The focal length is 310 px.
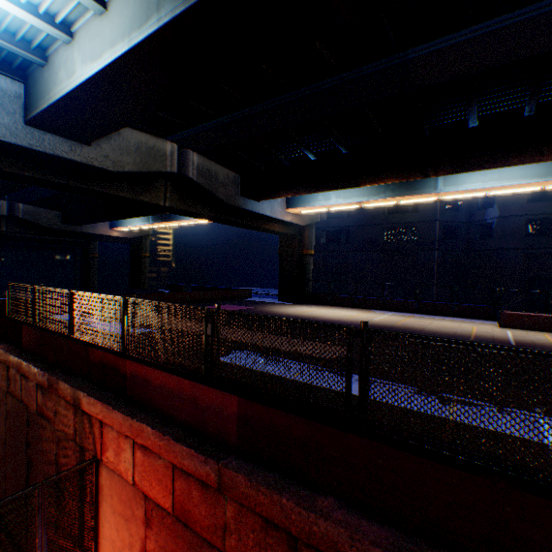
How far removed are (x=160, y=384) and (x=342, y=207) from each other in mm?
19696

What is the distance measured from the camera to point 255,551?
4.20 meters

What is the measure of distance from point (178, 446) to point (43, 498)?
3453 mm

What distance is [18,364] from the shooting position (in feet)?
29.2

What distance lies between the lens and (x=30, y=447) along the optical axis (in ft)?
29.3

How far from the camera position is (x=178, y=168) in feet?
53.0

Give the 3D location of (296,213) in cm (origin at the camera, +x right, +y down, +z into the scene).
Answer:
(169, -513, 2556)

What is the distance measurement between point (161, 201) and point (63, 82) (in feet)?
26.1

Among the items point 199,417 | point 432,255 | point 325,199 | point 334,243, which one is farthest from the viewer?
point 334,243

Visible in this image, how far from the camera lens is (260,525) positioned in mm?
4157

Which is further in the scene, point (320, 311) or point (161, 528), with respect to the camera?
point (320, 311)

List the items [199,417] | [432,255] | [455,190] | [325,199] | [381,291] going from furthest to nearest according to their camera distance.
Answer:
[381,291]
[432,255]
[325,199]
[455,190]
[199,417]

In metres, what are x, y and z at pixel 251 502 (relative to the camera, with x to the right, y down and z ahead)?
(-0.33, 2.99, 4.04)

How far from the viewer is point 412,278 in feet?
111

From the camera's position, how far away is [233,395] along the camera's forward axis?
15.4ft

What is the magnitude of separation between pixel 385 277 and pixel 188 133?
26.2 m

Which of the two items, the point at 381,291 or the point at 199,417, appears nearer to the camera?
the point at 199,417

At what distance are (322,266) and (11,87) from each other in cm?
3359

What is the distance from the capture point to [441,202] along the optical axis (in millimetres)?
32580

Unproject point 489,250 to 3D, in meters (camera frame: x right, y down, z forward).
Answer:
(20.60, -2.48, 30.57)

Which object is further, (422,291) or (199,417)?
(422,291)

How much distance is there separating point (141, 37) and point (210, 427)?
7.93 m

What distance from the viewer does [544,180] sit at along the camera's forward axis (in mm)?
15795
